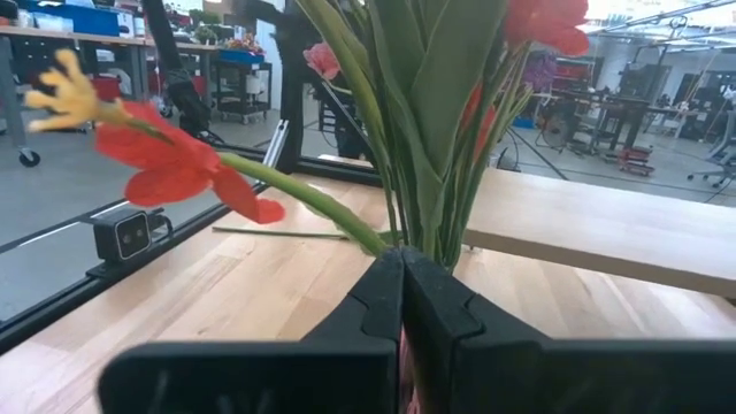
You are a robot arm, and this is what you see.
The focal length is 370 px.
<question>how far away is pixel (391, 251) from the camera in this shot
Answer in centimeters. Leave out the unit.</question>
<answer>10.1</answer>
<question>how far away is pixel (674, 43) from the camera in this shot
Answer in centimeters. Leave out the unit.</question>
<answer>368.8</answer>
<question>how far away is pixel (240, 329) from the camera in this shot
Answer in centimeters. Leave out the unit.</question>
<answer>33.2</answer>
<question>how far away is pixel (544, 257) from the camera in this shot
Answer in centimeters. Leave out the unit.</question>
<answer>23.6</answer>
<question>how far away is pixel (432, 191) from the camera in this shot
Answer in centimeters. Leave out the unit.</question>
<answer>12.0</answer>
